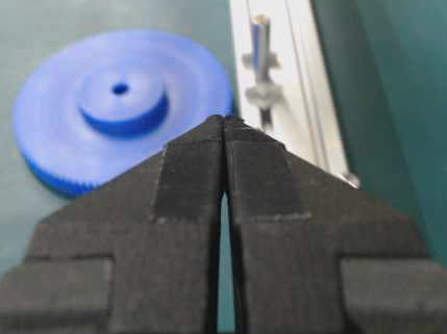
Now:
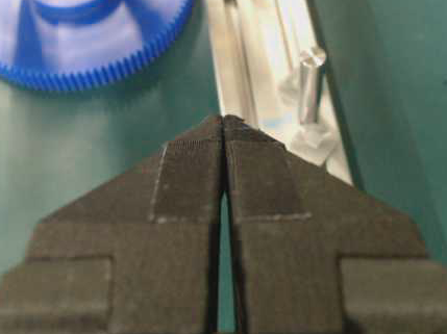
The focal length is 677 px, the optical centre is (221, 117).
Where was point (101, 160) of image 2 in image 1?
hidden
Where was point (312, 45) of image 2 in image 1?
[343, 170]
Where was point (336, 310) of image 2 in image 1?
on the gripper
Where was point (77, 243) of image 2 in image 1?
on the gripper
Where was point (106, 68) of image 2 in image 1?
hidden
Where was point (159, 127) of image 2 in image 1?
hidden
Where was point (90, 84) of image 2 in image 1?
hidden
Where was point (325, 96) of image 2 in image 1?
hidden
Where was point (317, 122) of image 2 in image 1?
hidden
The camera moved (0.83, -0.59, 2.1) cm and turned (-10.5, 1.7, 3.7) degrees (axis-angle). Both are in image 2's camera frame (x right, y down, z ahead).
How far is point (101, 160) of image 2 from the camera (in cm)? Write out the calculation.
Match in image 1: hidden, so can't triangulate
Depth ≈ 36.8 cm
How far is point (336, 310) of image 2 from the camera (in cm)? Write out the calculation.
Match in image 1: it moves with the camera, so can't triangulate
Depth ≈ 7.7 cm
